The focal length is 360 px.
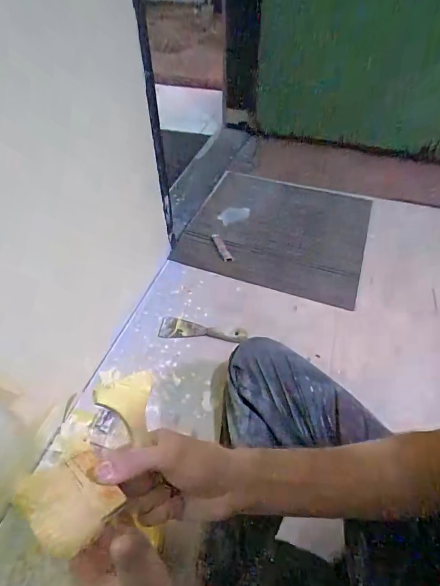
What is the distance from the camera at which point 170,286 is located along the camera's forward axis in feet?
2.95

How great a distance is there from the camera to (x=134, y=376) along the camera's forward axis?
0.35m

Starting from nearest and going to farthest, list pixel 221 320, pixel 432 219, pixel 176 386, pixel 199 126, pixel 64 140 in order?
pixel 176 386
pixel 221 320
pixel 64 140
pixel 432 219
pixel 199 126

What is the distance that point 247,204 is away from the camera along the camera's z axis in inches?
46.49

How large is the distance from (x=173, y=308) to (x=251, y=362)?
310 mm

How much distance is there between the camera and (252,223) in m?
1.05

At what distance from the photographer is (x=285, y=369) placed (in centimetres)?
59.8

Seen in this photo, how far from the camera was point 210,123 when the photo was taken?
165.3cm

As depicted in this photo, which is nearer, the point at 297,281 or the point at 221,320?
the point at 221,320

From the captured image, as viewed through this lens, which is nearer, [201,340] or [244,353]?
[244,353]

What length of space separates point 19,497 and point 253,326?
52.6 centimetres

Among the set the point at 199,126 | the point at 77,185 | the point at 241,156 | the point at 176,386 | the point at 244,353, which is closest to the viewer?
the point at 244,353

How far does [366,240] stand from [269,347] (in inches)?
25.32

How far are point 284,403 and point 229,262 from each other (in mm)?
487

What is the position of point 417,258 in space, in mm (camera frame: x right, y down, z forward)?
(661, -115, 1208)

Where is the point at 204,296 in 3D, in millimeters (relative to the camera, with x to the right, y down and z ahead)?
(-38, 9, 872)

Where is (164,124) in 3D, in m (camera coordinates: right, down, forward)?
(-0.254, -0.774, 1.656)

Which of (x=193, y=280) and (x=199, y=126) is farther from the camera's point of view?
(x=199, y=126)

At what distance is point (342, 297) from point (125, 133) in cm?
79.2

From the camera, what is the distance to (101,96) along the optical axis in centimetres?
72.8

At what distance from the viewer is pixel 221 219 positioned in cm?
106.7

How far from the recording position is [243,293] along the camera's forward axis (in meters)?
0.87

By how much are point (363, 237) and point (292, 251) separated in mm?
233
